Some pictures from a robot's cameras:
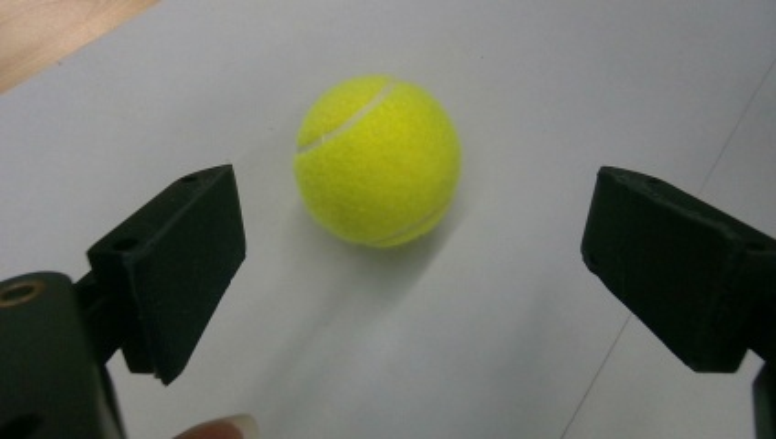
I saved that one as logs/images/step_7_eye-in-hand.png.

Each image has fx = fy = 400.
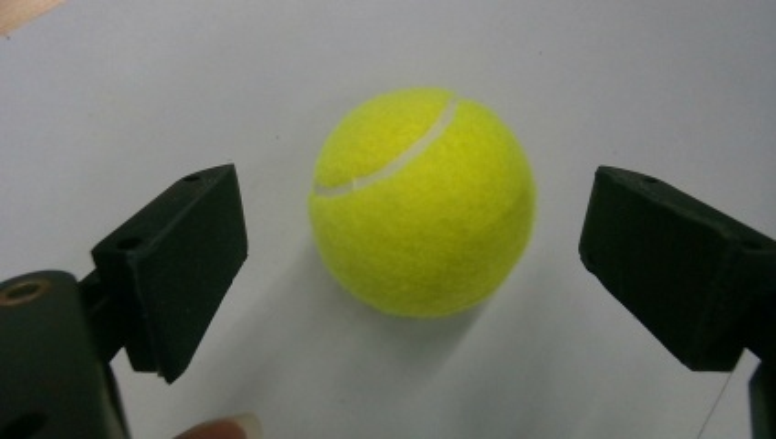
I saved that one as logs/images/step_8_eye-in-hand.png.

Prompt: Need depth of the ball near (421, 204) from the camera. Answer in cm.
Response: 9.0 centimetres

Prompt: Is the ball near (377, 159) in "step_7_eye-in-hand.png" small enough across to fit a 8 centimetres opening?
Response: yes

